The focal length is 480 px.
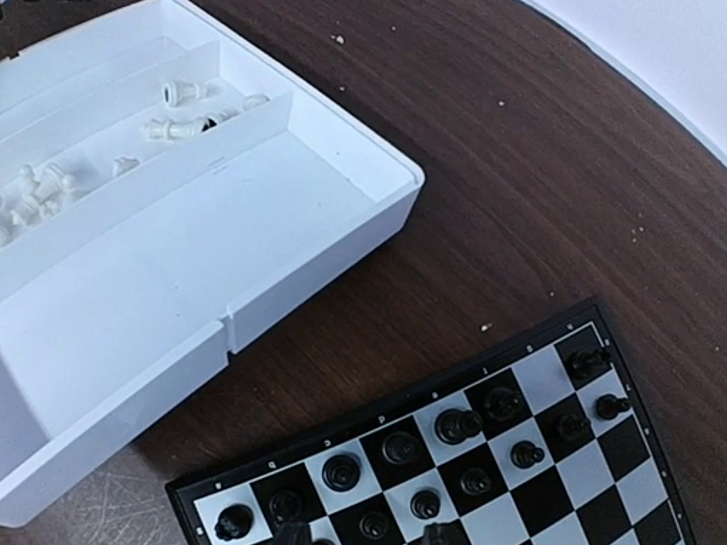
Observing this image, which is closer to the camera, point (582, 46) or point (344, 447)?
point (344, 447)

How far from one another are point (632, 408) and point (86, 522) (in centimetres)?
33.9

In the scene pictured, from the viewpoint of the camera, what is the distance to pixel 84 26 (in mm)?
283

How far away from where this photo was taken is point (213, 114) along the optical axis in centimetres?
30.5

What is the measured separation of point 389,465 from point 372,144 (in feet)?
0.576

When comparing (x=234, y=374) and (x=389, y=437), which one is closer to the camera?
(x=389, y=437)

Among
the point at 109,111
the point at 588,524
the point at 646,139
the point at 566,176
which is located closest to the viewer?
the point at 588,524

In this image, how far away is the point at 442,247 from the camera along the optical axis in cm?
30.4

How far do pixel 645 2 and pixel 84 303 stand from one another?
0.489 metres

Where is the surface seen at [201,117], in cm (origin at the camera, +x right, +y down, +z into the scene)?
(-10.8, -10.4, 30.1)

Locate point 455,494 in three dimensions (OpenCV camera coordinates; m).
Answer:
(0.049, 0.118, 0.237)

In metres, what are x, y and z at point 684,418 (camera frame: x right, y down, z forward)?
(0.224, 0.099, 0.274)

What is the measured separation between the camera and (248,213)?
0.270 meters

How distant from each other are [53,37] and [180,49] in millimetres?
103

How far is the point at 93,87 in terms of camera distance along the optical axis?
0.991 feet

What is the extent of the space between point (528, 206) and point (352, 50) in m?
0.182

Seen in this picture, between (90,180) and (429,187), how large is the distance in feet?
0.716

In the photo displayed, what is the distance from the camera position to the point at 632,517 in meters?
0.235

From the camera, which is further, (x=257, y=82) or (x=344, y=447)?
(x=257, y=82)

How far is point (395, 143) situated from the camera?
329 mm

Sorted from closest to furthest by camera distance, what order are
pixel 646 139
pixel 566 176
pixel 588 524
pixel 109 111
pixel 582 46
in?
pixel 588 524 < pixel 109 111 < pixel 566 176 < pixel 646 139 < pixel 582 46

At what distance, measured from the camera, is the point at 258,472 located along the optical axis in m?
0.235

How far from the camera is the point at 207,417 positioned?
25.8cm
